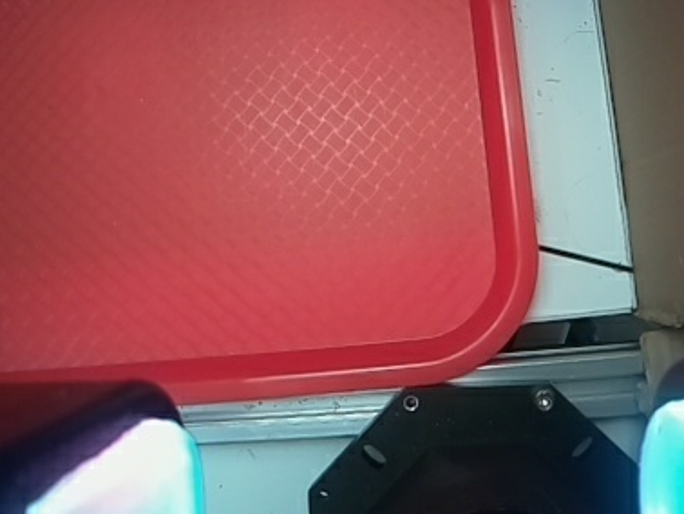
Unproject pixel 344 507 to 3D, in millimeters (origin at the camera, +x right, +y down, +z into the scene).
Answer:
(1, 113, 277)

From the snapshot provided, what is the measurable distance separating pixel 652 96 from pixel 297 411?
22.0 centimetres

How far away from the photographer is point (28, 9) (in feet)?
1.03

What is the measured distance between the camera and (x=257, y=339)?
0.30 meters

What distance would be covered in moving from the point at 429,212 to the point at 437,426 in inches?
3.94

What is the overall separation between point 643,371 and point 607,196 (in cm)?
8.8

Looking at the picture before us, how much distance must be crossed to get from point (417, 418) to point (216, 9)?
22.5cm

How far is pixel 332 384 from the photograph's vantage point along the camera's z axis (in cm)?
29.2

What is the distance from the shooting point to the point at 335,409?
0.30 m

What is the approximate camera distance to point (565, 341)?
29.2cm

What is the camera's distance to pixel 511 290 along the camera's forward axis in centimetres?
27.9

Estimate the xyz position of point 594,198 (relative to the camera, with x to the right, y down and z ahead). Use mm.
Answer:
(125, -28, 286)

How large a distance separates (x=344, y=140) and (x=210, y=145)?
2.67 inches

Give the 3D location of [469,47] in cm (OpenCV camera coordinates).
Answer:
(6.3, -10.5, 28.9)

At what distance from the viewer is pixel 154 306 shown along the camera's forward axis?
308 mm

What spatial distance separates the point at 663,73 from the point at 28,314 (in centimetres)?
32.0

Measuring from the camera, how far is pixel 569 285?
28.8cm

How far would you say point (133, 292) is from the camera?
30.9 centimetres
